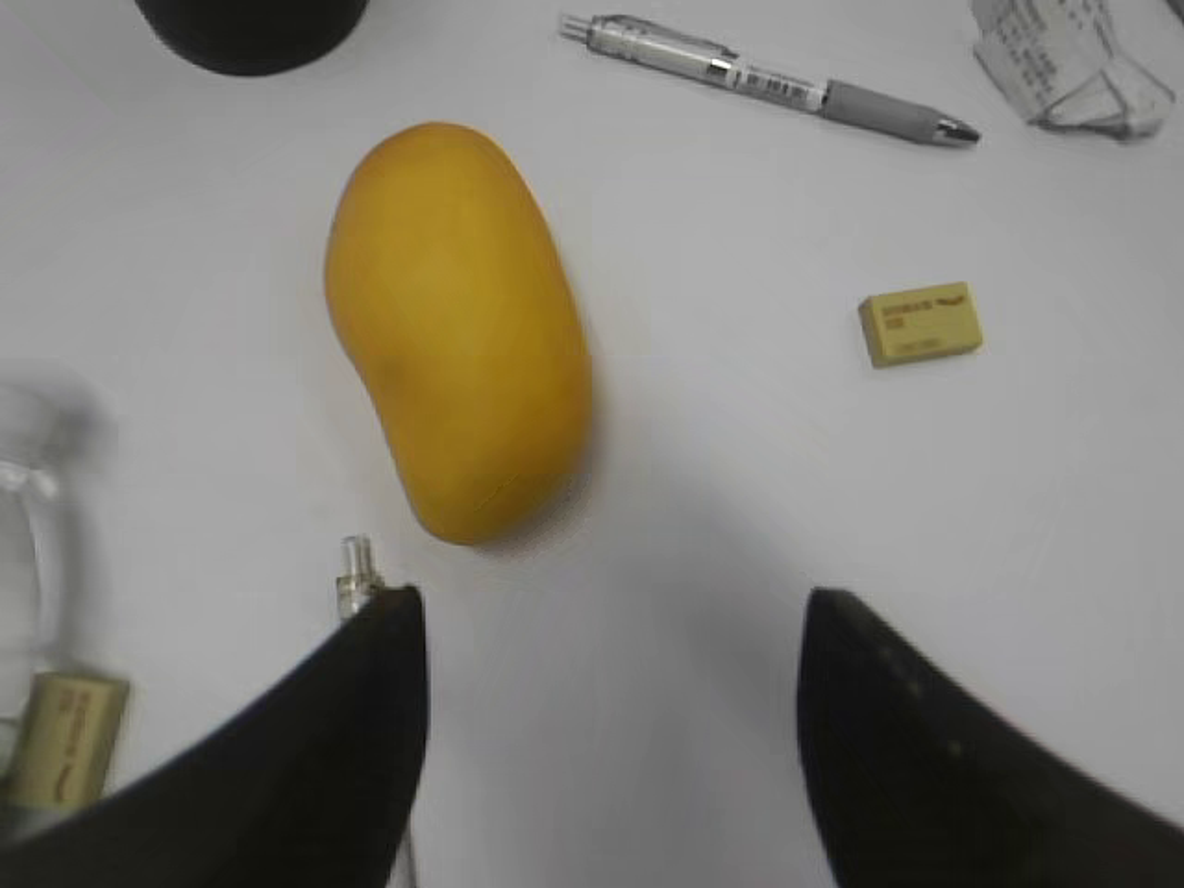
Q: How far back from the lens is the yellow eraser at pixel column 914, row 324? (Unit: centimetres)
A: 27.9
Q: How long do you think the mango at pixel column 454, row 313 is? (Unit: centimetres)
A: 10.8
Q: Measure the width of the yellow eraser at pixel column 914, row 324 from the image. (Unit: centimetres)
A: 2.1
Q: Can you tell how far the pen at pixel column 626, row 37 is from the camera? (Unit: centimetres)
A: 29.9
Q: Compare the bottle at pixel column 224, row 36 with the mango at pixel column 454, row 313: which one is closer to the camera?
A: mango
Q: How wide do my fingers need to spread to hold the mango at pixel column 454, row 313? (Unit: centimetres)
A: 6.2
